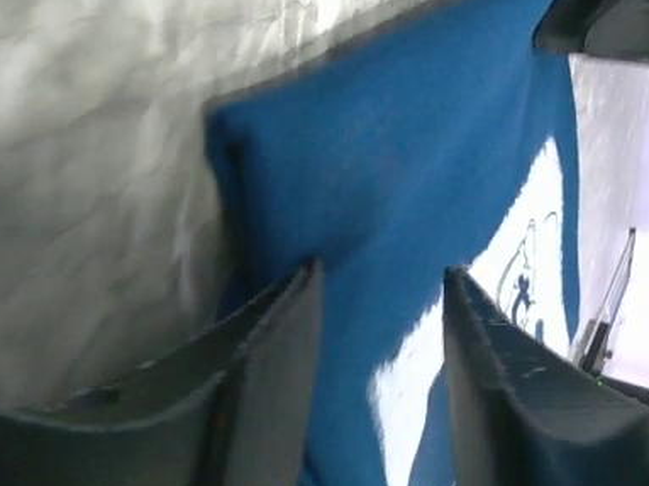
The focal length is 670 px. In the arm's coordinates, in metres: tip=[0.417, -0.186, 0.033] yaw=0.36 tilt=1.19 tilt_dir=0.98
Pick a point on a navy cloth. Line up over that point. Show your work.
Navy cloth: at (382, 166)
Going straight down, the gripper lands at: (338, 270)
Error right in the image ≈ 0.017 m
Error up in the image ≈ 0.022 m
Image right, in the arm's axes = (cos(yaw), sin(yaw)) = (cos(0.36), sin(0.36)) = (0.936, 0.352)
Image up, in the arm's axes = (-sin(yaw), cos(yaw)) = (-0.352, 0.936)
Move = error right × image right + error up × image up = 0.017 × (0.936, 0.352) + 0.022 × (-0.352, 0.936) = (0.008, 0.027) m
Goal = tip + move = (0.417, -0.186) + (0.008, 0.027) = (0.425, -0.159) m
Distance to move = √(0.008² + 0.027²) = 0.028 m
Lined up already (within 0.02 m)? 0.028 ≥ 0.02, so no
